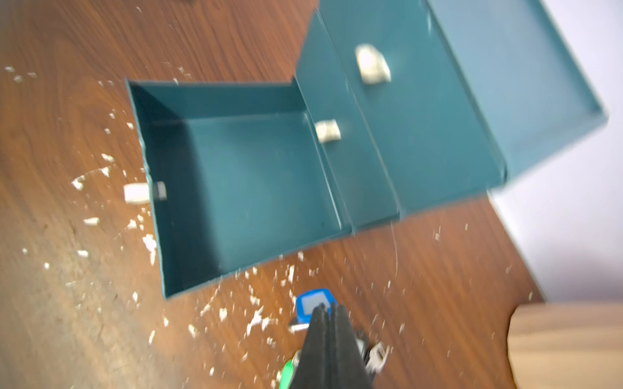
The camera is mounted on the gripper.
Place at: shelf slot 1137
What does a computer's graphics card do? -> It processes and produces the images shown on the screen.
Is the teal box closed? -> No, its lid is open.
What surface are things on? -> A brown wooden surface
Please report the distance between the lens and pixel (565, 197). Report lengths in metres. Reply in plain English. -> About 0.388 m.
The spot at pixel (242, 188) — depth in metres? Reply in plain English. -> 0.275 m or so.
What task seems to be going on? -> The gripper seems to be picking up small items near an open box, perhaps to put them inside.
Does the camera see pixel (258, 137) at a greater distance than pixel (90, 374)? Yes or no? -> yes
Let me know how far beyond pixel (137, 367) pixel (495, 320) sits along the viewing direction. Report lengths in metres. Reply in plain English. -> About 0.215 m.
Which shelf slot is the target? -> Slot 1137
